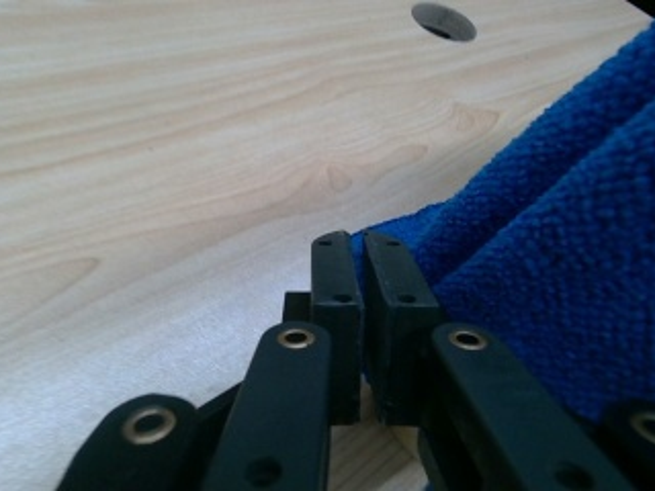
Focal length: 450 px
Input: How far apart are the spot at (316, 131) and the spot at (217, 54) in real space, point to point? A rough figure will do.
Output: The real-world distance between the spot at (316, 131) and the spot at (217, 54) is approximately 3 in.
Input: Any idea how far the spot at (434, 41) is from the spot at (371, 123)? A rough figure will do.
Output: distance from the spot at (434, 41) to the spot at (371, 123) is roughly 4 in
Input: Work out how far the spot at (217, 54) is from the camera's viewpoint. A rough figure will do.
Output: From the viewpoint of this photo, the spot at (217, 54) is 9 in away.
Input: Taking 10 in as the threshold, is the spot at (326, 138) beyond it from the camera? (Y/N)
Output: N.
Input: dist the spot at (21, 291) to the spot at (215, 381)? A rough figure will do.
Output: distance from the spot at (21, 291) to the spot at (215, 381) is roughly 3 in
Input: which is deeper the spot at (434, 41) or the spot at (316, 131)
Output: Between the spot at (434, 41) and the spot at (316, 131), the one lying at greater depth is the spot at (434, 41).
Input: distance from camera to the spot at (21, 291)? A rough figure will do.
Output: The range from the camera to the spot at (21, 291) is 5 in.
